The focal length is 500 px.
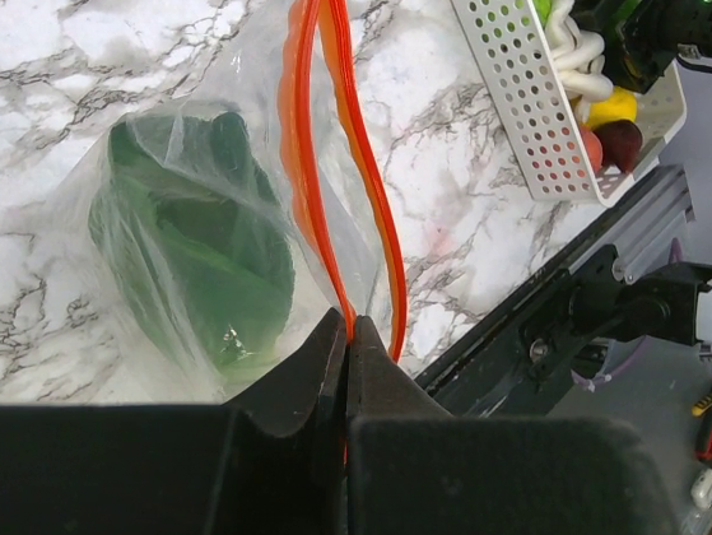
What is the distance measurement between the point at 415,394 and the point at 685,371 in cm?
84.0

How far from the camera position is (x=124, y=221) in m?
0.215

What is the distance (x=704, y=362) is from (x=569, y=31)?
2.046 feet

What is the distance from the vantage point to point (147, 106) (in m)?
0.324

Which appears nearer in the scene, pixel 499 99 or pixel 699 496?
pixel 499 99

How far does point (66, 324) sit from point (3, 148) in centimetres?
10.7

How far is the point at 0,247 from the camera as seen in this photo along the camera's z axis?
0.941 ft

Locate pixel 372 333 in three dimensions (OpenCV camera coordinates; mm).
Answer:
(4, 16, 124)

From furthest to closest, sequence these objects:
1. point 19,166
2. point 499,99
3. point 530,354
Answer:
point 530,354
point 499,99
point 19,166

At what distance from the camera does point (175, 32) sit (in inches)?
13.11

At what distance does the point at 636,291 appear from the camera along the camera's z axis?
49.3cm

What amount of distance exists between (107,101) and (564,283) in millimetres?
484

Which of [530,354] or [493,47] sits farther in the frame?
[530,354]

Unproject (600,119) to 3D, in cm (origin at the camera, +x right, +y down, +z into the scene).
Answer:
(25.3, -15.3, 50.5)

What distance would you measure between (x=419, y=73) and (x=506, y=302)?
0.247m

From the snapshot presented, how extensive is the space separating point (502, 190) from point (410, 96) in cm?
14.5

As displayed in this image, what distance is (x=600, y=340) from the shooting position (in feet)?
2.007

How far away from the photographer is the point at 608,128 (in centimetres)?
49.8

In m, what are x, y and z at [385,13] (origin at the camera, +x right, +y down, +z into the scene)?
(0.025, -0.218, 0.425)

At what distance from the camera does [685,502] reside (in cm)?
76.8

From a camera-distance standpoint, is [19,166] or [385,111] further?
[385,111]

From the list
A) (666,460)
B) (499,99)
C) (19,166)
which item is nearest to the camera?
(19,166)

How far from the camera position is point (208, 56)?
345 mm
